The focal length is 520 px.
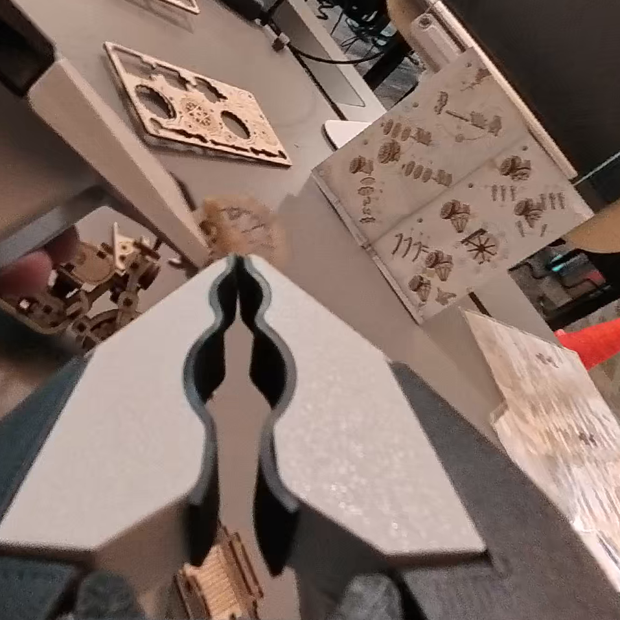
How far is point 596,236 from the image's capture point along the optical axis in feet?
1.580

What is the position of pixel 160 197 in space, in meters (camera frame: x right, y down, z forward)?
(-0.042, -0.031, 0.138)

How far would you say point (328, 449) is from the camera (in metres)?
0.078

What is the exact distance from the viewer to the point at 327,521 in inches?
2.70

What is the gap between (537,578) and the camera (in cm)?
6.6

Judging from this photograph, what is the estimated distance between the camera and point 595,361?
10.293 ft

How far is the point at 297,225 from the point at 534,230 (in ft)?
0.662

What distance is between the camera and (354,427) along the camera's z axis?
0.083 m

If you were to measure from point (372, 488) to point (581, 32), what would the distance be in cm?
52.6

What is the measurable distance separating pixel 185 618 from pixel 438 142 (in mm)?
412

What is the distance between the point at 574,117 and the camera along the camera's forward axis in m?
0.476

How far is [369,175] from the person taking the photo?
0.479 metres

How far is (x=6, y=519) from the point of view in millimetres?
63

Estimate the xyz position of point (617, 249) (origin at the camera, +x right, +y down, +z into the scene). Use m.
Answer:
(0.254, -0.052, 0.482)

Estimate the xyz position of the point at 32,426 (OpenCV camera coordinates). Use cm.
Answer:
(-4.3, 1.8, 7.6)
